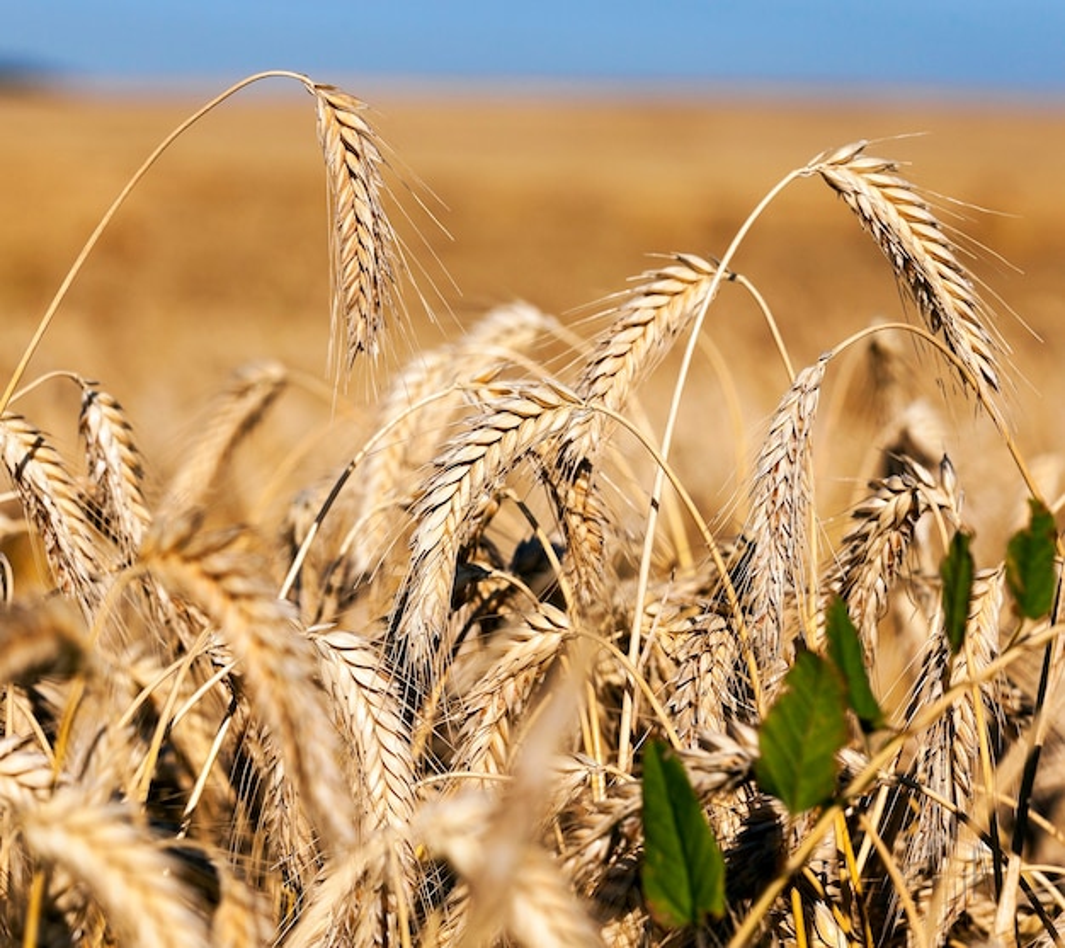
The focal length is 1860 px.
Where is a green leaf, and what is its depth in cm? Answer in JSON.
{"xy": [677, 846], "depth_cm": 42.4}
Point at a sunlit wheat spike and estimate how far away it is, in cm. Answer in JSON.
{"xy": [951, 754], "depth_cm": 54.3}
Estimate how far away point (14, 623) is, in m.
0.397
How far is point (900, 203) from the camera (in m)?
0.562
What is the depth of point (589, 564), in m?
0.577
